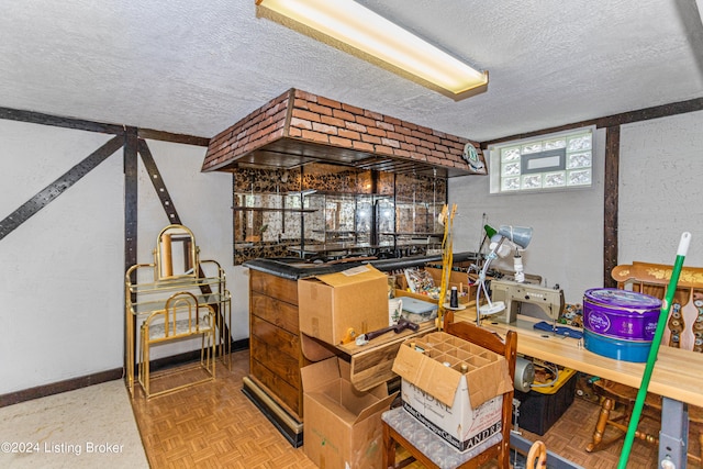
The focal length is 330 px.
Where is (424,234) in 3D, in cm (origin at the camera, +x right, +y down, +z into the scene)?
(100, 0, 450)

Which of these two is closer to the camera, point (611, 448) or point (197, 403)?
point (611, 448)

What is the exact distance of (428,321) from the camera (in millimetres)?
2375

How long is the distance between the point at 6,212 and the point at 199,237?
1522 millimetres

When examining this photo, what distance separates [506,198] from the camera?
382 cm

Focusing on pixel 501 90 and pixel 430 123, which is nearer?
pixel 501 90

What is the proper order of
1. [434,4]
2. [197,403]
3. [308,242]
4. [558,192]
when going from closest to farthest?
[434,4] < [197,403] < [558,192] < [308,242]

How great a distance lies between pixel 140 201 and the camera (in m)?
3.33

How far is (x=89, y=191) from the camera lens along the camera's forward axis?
310 centimetres

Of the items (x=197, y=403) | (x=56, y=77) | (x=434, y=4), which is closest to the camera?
(x=434, y=4)

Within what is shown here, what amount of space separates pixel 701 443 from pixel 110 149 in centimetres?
489

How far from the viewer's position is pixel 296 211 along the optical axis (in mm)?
4078

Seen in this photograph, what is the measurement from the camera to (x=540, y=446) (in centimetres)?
111

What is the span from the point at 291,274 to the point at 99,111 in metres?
2.25

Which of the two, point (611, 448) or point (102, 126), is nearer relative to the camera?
point (611, 448)

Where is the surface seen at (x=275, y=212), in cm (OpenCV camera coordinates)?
(-94, -27, 405)

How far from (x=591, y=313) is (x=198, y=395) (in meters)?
3.11

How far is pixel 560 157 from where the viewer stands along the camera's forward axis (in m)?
3.35

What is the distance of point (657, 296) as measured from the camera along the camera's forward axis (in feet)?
7.35

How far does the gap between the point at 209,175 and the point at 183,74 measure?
171 cm

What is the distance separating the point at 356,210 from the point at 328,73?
8.14 ft

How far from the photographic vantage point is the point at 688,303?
199 centimetres

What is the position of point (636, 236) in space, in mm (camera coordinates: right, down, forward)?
(2492, 19, 2871)
